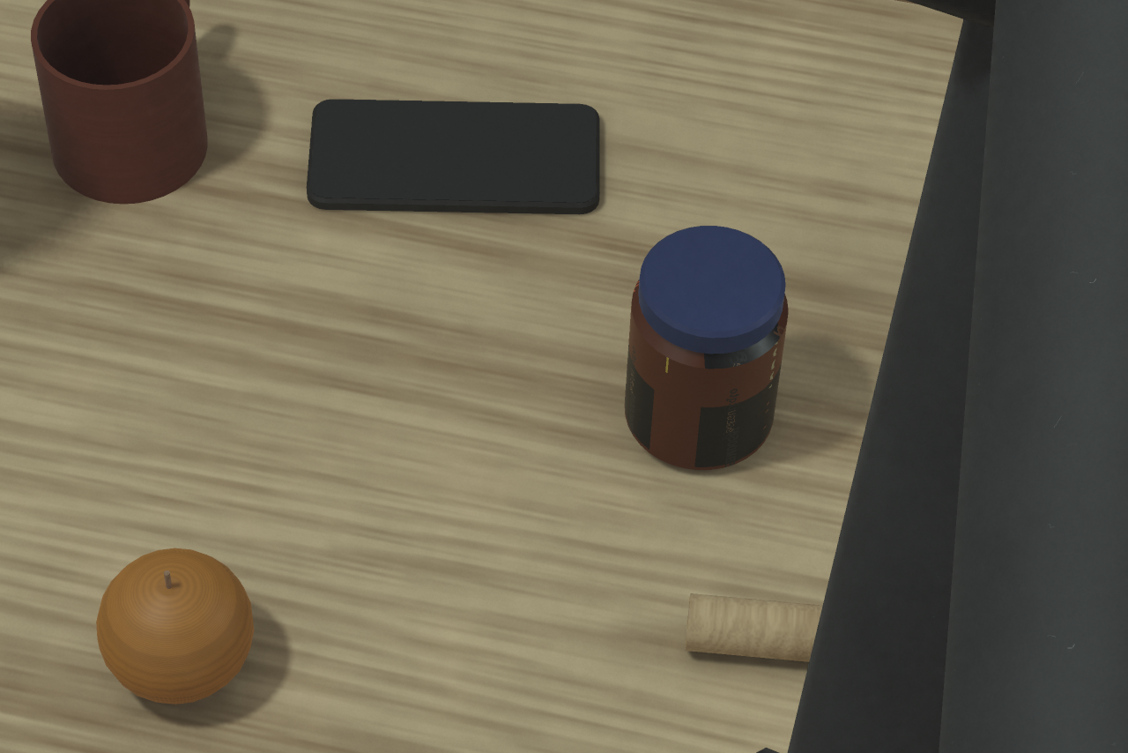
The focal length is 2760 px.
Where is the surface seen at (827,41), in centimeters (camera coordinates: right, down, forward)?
(13.7, -17.4, 143.1)

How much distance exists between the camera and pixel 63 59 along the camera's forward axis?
1354 millimetres

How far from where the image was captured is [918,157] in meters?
1.383

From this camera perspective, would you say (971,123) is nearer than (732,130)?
Yes

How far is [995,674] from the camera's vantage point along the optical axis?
1.875 feet

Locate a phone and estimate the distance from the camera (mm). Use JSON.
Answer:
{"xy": [454, 157], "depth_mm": 1364}

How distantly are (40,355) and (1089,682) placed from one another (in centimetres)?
81.9

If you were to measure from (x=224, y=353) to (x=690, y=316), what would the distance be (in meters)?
0.241

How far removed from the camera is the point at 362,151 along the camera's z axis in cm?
136.5

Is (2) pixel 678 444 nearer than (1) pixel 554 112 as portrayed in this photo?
Yes

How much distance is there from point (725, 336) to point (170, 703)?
282mm

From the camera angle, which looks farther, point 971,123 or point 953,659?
point 971,123

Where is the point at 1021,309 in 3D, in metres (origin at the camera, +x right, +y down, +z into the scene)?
(0.099, -0.014, 0.599)

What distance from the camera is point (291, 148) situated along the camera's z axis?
137.7 centimetres

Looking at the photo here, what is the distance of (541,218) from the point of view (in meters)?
1.352

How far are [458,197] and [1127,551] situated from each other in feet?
2.664

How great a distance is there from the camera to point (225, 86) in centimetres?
140.1

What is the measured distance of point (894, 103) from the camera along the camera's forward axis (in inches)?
55.33
